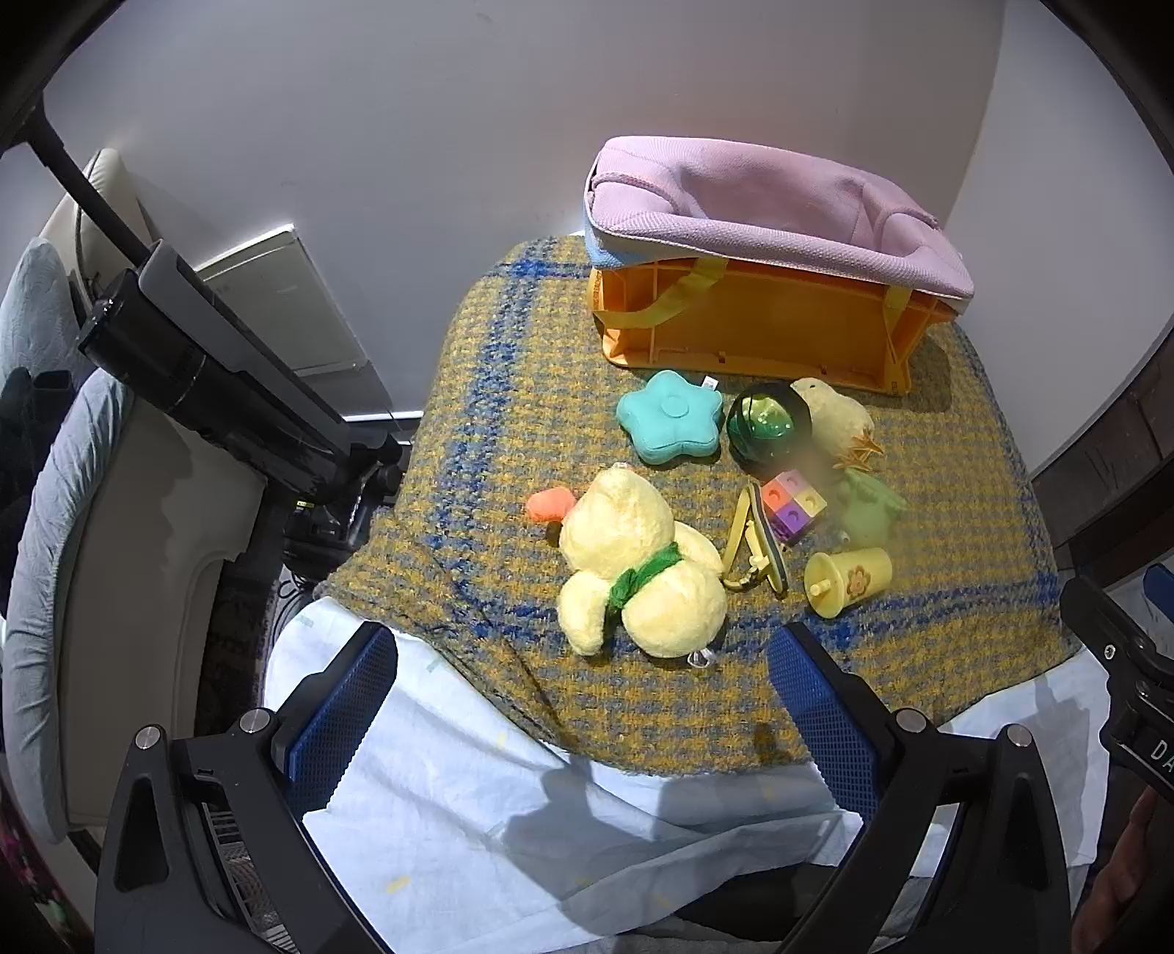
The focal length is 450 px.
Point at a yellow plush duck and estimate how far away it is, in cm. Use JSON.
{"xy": [637, 561], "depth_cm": 24.6}
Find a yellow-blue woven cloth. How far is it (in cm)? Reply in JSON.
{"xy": [454, 568], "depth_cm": 30.1}
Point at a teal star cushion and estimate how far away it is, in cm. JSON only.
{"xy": [670, 419], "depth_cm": 31.7}
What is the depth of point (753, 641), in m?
0.262
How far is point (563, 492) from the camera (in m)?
0.286
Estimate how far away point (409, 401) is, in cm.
86.1
